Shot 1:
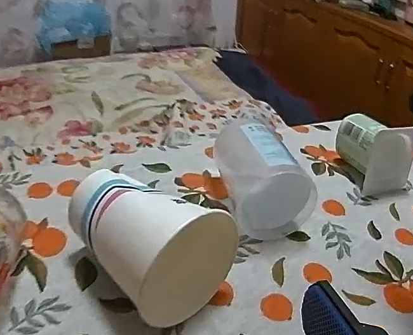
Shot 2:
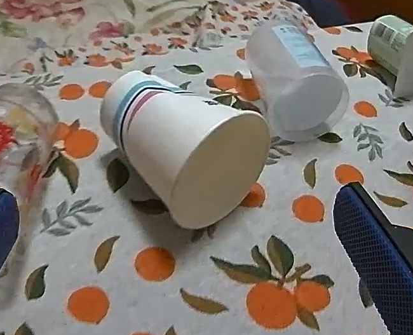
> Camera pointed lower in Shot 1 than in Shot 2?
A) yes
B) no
B
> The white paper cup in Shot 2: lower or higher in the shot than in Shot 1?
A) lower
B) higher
B
